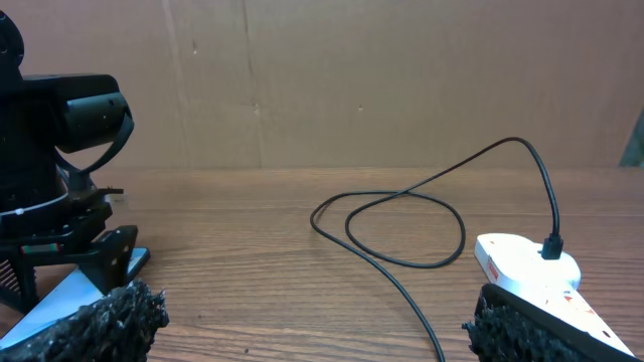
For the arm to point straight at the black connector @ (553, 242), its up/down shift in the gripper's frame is 10.3 centimeters down.
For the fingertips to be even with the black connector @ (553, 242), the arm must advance 17.4 centimeters.
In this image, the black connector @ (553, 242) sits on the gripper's right.
